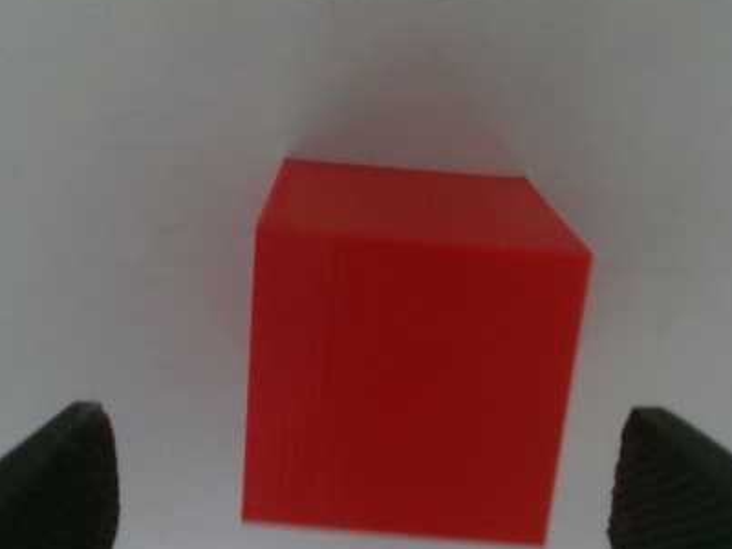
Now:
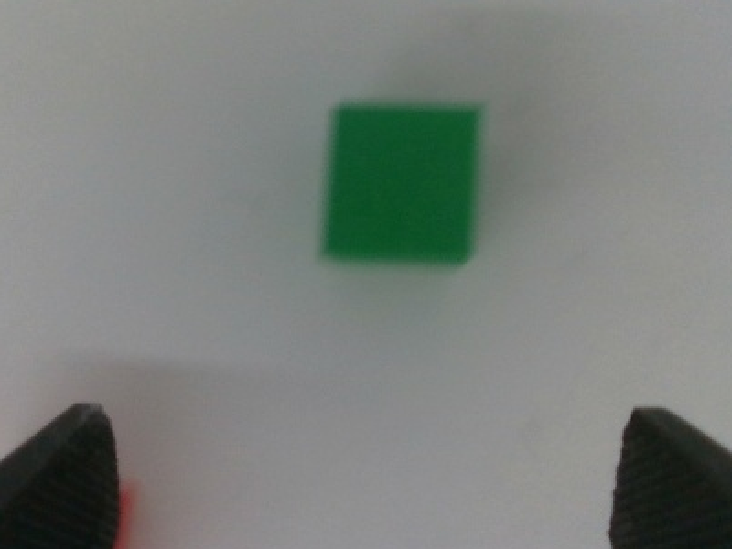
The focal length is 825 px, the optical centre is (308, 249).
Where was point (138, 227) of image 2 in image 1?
out of view
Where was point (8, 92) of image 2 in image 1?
out of view
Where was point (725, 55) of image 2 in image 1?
out of view
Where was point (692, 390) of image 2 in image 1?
out of view
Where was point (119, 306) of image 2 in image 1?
out of view
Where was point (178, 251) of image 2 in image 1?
out of view
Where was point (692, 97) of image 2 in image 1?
out of view
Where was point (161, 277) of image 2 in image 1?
out of view
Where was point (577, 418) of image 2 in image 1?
out of view
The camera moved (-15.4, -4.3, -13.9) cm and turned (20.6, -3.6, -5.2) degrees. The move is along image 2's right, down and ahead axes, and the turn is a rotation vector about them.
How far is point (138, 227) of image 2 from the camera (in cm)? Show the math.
Same point in image 1: out of view, so can't triangulate
Estimated depth ≈ 33.3 cm
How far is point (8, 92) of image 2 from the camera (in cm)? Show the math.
Same point in image 1: out of view, so can't triangulate
Estimated depth ≈ 34.5 cm
